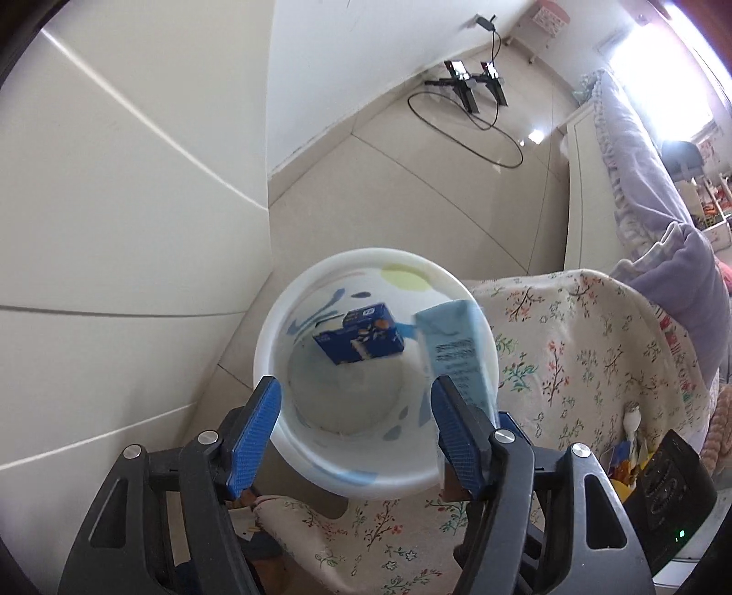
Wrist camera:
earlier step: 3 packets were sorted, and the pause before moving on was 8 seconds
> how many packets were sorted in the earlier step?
3 packets were sorted in the earlier step.
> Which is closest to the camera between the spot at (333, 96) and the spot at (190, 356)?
The spot at (190, 356).
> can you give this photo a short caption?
a gripper with open jaws reaches over a round white tub beside a floral cloth.
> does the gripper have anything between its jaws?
the jaws are wide open with nothing clearly gripped, though a blurry light blue packet is right by the right-hand finger.
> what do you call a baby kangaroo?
a baby kangaroo is called a joey.
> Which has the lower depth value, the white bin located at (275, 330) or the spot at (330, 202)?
The white bin located at (275, 330).
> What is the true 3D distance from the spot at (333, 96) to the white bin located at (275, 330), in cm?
About 46.3 centimetres.
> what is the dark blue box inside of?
a round white tub
